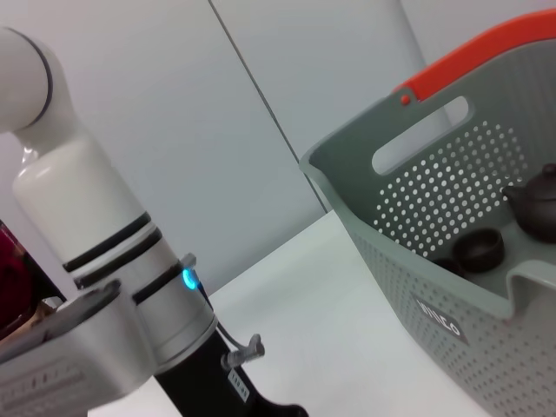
(1) I'm about to grab the dark teacup. How wide is it (mm)? Spell it out.
Solution: forty-eight millimetres
(2) What's the depth to the dark teacup (mm)? Spell it out.
Solution: five hundred ten millimetres
